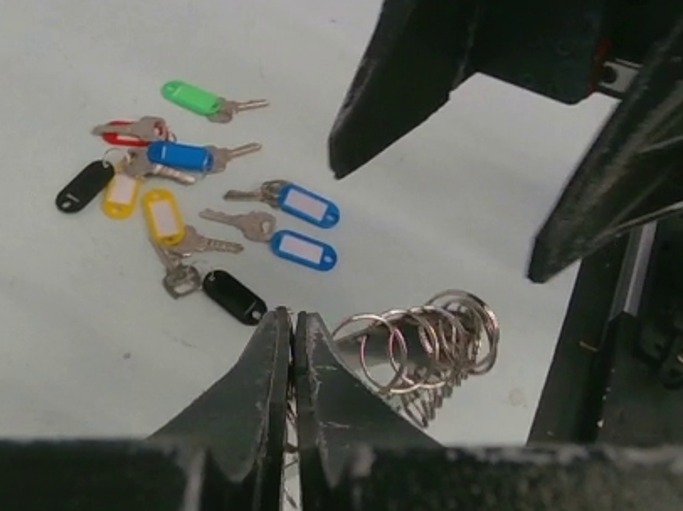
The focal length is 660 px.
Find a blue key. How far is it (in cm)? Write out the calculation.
Position in the image: (185, 157)
Edge pixels: (146, 150), (213, 161)
Span in the image = √((213 - 146)² + (161 - 150)²) = 68 px
Real span ≈ 4.8 cm
Depth = focal length × real span / span in the image = 660 × 4.8 / 68 = 46.6 cm
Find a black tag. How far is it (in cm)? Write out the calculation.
Position in the image: (93, 179)
Edge pixels: (61, 210), (108, 163)
Span in the image = √((108 - 61)² + (210 - 163)²) = 66 px
Real span ≈ 4.7 cm
Depth = focal length × real span / span in the image = 660 × 4.7 / 66 = 47.0 cm
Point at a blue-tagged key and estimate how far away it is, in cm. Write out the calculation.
Position in the image: (310, 252)
Edge pixels: (271, 239), (336, 261)
Span in the image = √((336 - 271)² + (261 - 239)²) = 69 px
Real span ≈ 4.8 cm
Depth = focal length × real span / span in the image = 660 × 4.8 / 69 = 45.9 cm
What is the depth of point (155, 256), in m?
0.44
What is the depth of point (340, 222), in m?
0.48
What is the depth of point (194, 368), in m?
0.40
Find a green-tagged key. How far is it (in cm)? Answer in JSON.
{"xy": [194, 98], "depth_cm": 51.2}
